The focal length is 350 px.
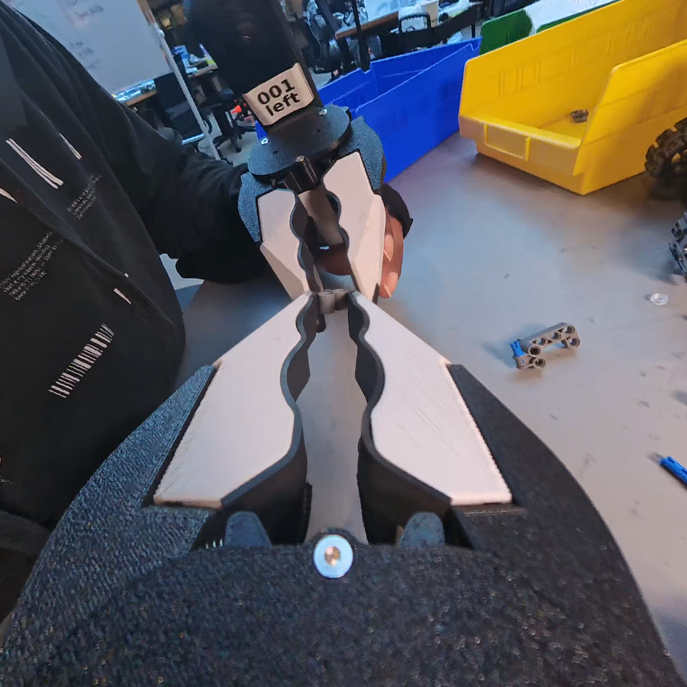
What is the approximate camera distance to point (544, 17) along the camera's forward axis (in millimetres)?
511

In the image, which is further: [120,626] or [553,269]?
[553,269]

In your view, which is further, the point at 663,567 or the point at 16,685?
the point at 663,567

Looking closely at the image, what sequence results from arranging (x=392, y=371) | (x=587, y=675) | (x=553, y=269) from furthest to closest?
(x=553, y=269)
(x=392, y=371)
(x=587, y=675)

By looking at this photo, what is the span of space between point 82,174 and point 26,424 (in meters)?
0.196

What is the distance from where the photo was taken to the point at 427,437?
0.076m

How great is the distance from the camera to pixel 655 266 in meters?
0.243

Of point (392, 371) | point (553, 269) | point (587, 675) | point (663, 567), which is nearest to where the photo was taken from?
point (587, 675)

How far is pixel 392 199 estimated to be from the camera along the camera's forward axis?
24.6 cm

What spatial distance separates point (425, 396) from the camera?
0.282 feet

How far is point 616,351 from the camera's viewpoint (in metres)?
0.207

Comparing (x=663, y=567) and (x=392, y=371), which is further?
(x=663, y=567)

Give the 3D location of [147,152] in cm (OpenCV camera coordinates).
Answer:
(-20.8, -20.4, 36.2)

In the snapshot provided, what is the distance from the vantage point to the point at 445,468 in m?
0.070

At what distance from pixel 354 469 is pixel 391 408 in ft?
0.426

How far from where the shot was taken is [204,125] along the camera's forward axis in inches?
99.29

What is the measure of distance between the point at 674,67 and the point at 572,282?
181mm

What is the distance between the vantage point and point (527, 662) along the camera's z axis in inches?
1.72

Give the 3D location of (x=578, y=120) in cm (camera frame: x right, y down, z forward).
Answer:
(29.2, -27.6, 42.8)

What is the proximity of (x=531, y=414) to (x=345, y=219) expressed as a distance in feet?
0.479

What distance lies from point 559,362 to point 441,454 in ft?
0.583

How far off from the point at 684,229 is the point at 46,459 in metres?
0.405

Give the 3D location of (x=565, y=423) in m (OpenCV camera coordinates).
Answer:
(0.116, 0.042, 0.186)
